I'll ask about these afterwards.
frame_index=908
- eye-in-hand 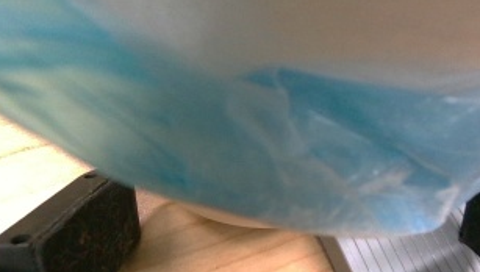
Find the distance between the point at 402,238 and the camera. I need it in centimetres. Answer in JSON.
{"result_cm": 9.5}

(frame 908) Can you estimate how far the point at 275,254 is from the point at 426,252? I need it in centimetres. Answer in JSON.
{"result_cm": 4.2}

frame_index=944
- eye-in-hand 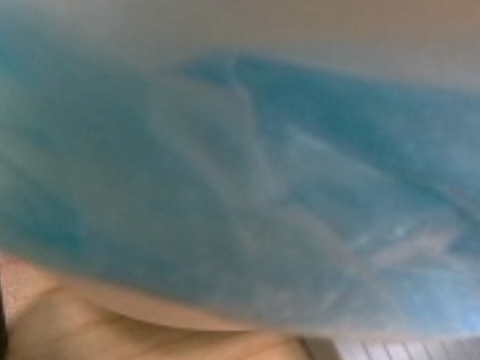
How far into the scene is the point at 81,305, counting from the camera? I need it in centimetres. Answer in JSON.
{"result_cm": 10.0}

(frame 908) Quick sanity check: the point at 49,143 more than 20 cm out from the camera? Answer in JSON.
{"result": false}

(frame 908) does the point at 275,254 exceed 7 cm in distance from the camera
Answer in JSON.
{"result": true}

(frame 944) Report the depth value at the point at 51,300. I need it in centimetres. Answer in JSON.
{"result_cm": 10.0}

